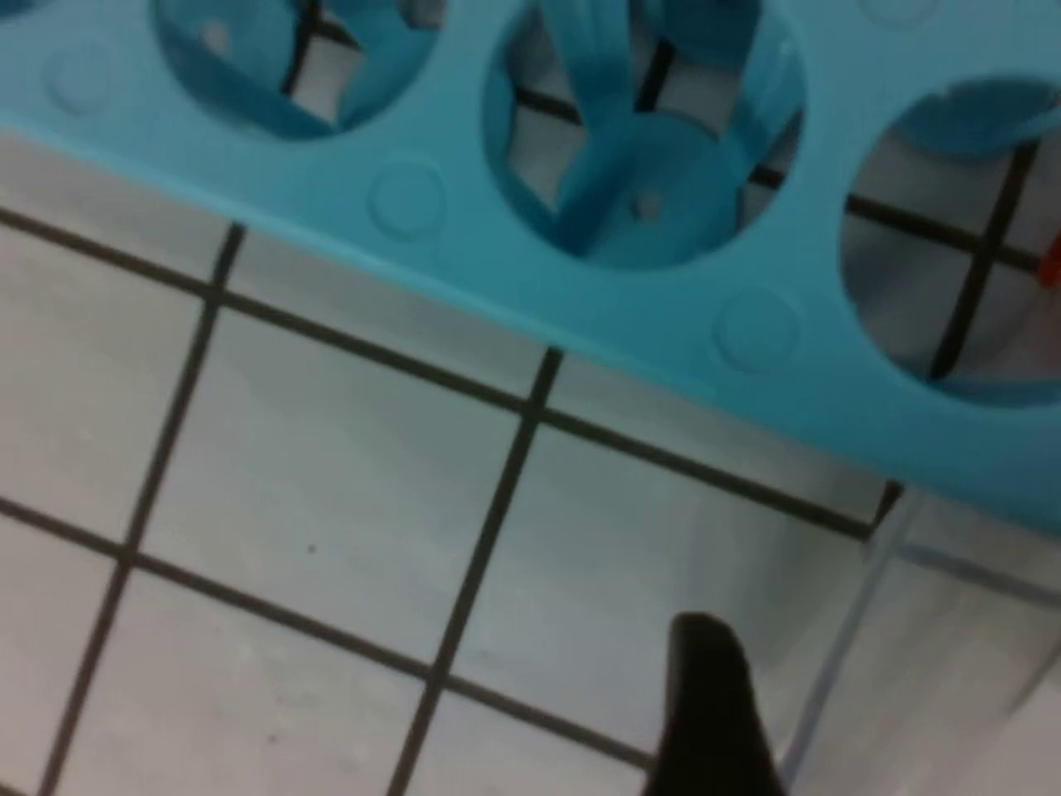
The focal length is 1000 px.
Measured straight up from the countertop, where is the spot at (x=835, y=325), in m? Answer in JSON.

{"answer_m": 0.050}

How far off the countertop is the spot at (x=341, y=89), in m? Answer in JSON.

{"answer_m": 0.000}

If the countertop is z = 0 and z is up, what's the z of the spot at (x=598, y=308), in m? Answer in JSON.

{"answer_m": 0.050}

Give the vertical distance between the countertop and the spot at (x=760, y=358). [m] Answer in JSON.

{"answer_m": 0.050}

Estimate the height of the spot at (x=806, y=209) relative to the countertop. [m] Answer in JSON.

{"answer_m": 0.051}

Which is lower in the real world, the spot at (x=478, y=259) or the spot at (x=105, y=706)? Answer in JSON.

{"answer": "spot at (x=105, y=706)"}

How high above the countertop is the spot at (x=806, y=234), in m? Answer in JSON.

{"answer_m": 0.051}

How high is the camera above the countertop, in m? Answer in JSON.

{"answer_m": 0.149}

